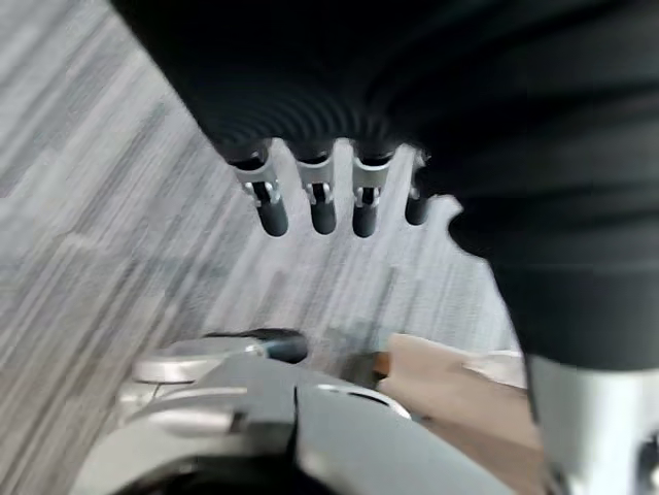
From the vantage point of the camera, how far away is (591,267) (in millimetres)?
60

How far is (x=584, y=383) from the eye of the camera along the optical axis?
0.252ft

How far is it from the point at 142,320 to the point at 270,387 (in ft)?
1.512

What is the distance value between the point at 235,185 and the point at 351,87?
54.3 cm

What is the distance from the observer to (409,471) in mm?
85

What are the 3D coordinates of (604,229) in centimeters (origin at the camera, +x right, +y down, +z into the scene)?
(4.8, -0.5, 5.6)

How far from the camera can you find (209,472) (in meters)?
0.094

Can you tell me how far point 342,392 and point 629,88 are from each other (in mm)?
142

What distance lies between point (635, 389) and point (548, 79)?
0.246ft

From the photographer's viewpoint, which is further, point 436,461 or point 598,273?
point 436,461

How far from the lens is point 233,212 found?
0.558m

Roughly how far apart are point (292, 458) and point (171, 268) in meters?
0.501

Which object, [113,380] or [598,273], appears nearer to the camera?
[598,273]

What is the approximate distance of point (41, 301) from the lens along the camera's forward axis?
462mm

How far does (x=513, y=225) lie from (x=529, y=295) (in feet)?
0.064

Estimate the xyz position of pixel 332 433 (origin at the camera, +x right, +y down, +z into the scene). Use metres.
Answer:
(-0.002, 0.056, 0.100)

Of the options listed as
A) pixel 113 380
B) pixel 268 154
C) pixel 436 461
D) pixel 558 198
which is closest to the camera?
pixel 558 198

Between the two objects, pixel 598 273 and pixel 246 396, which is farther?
pixel 246 396

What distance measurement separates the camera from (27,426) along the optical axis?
43.5 cm

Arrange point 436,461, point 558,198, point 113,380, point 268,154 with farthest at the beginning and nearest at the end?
point 113,380
point 268,154
point 436,461
point 558,198

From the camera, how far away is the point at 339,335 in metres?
0.595

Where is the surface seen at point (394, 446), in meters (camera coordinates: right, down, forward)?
(0.017, 0.057, 0.095)

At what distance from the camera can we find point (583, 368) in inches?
2.93
